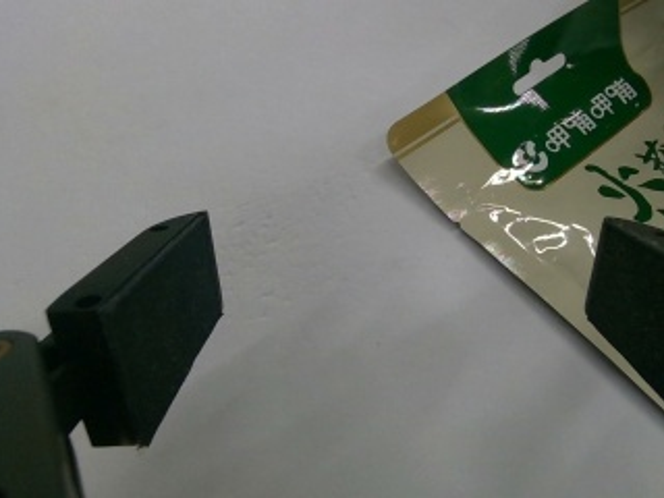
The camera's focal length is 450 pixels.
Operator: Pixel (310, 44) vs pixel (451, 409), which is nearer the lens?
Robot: Pixel (451, 409).
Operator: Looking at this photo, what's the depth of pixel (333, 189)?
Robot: 0.155m.
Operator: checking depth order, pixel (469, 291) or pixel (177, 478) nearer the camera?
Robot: Pixel (177, 478).
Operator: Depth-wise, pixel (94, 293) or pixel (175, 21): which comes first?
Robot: Pixel (94, 293).
